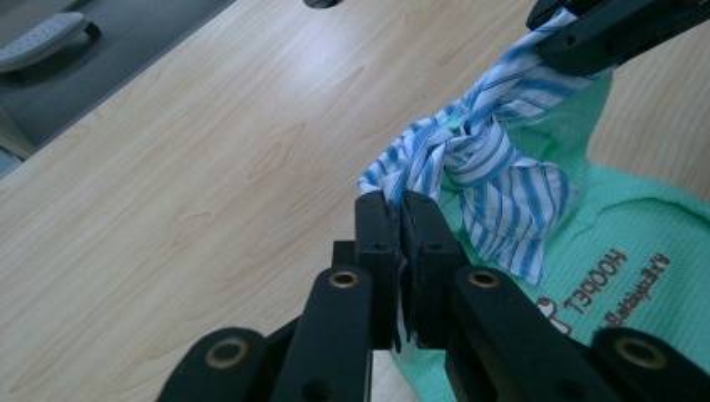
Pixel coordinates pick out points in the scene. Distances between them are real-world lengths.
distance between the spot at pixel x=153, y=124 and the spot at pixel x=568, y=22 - 31.0 centimeters
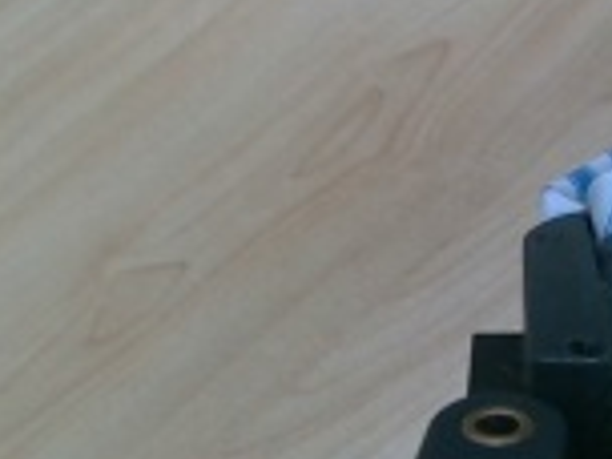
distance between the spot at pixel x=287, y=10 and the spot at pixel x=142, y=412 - 12.7 centimeters
